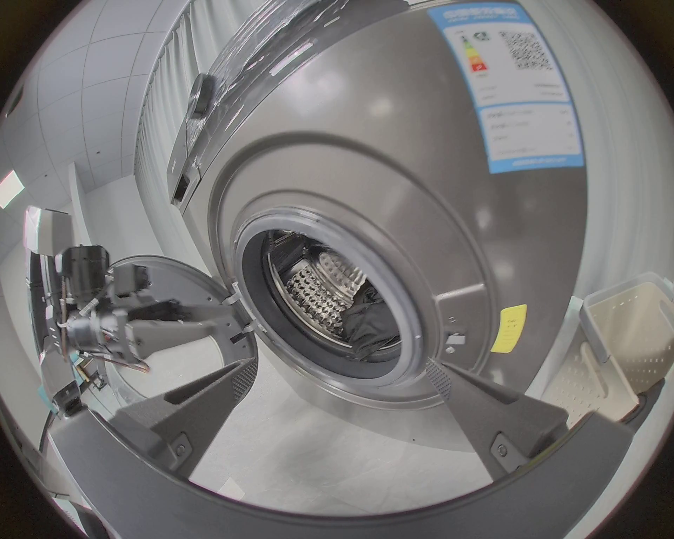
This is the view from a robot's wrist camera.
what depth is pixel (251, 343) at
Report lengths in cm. About 37.4 cm.
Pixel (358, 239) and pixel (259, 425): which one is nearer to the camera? Pixel (358, 239).
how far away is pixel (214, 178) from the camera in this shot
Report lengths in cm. About 19.9 cm.
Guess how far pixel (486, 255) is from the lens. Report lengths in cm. About 10.1 cm.
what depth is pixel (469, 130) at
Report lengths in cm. About 7.1 cm.
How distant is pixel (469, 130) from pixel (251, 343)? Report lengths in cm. About 47.3 cm.
